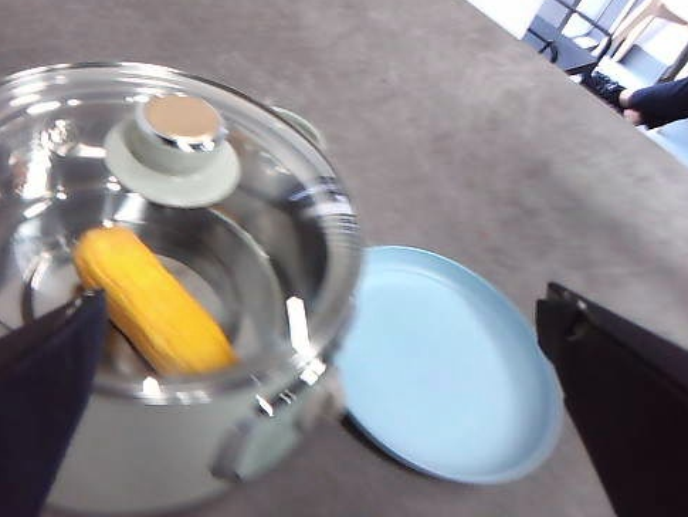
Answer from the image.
**Question:** Along the direction of approach, how far does the corn seen at column 152, row 298 lie ahead of the tips? Report lengths in mm. No need to be exact.
**Answer:** 170

**Question:** Determine whether the lid seen at column 75, row 192 is within 100 mm of the end-effector fingertips. Answer yes or no.
**Answer:** no

**Question:** Should the end effector go left or right so it's aligned with the corn seen at column 152, row 298?
**Answer:** left

